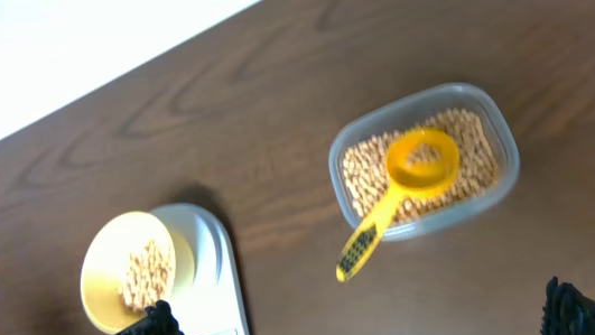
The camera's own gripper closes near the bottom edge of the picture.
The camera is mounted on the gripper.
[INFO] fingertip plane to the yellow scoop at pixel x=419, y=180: 23.6 cm
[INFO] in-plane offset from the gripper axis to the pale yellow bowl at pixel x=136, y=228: 23.7 cm to the left and 12.1 cm down
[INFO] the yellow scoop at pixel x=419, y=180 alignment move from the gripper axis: 6.1 cm to the right and 5.1 cm down
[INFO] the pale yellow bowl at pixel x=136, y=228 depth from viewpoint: 39.5 cm
